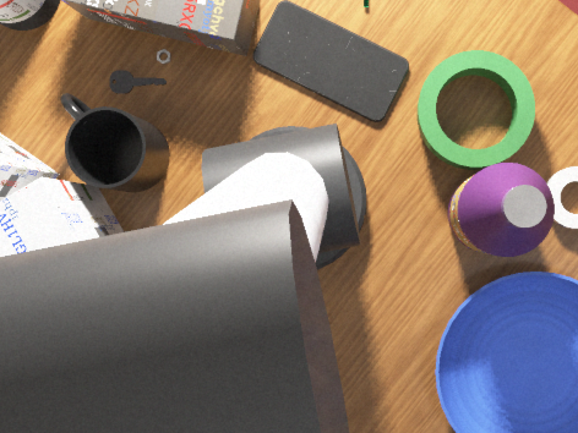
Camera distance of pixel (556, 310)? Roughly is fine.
around 1036 mm
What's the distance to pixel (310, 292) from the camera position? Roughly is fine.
around 325 mm
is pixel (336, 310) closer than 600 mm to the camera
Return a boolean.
false
